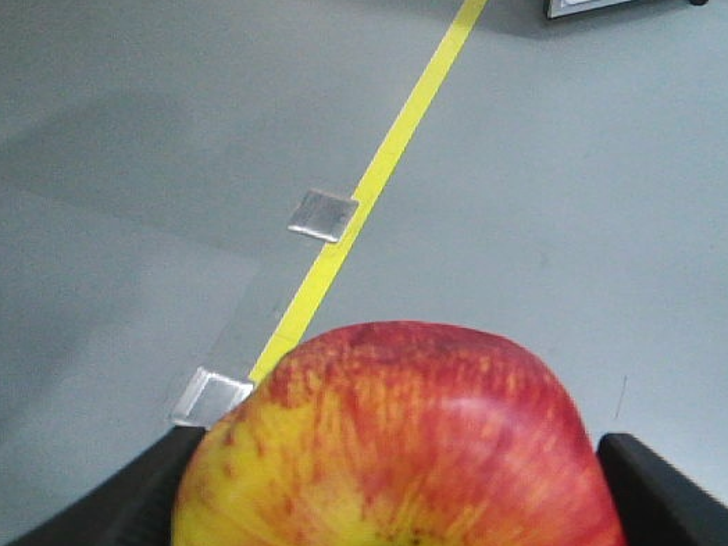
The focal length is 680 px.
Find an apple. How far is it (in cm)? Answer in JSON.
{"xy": [400, 503], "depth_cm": 9.4}
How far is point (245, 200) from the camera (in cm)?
149.2
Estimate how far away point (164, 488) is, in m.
0.10
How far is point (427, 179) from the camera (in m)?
1.47
